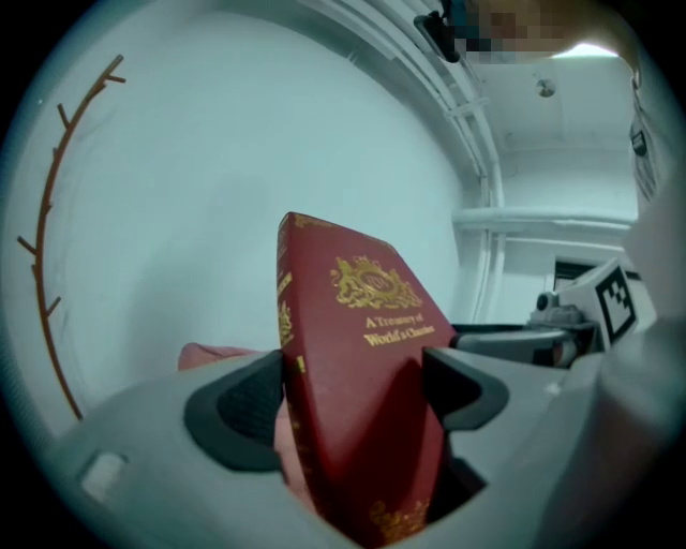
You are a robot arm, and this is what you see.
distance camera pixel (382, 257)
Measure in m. 0.150 metres.
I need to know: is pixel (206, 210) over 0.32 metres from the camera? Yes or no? Yes.
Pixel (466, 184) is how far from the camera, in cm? 185.4 centimetres.
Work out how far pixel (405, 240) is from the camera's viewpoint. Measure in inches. 45.8 inches.
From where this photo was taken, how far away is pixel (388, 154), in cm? 96.6 centimetres.
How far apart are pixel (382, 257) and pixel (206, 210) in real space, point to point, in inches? 27.6 inches.
